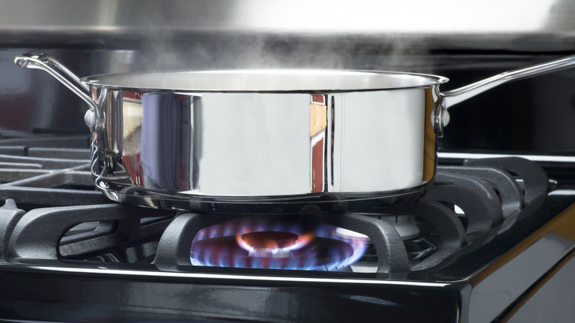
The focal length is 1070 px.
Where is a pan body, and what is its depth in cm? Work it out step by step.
Location: (263, 150)
Edge pixels: (92, 150), (434, 147)
Apparent span = √((434 − 92)² + (150 − 147)²) = 342 px
Real span ≈ 25.6 cm
Depth = focal length × real span ÷ apparent span = 1070 × 25.6 ÷ 342 = 80.1 cm
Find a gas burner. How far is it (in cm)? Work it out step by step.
Location: (276, 245)
Edge pixels: (192, 243), (364, 248)
Apparent span = √((364 − 192)² + (248 − 243)²) = 172 px
Real span ≈ 13.9 cm
Depth = focal length × real span ÷ apparent span = 1070 × 13.9 ÷ 172 = 86.5 cm
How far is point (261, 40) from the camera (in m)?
1.161
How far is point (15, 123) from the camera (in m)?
1.275
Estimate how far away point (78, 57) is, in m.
1.240
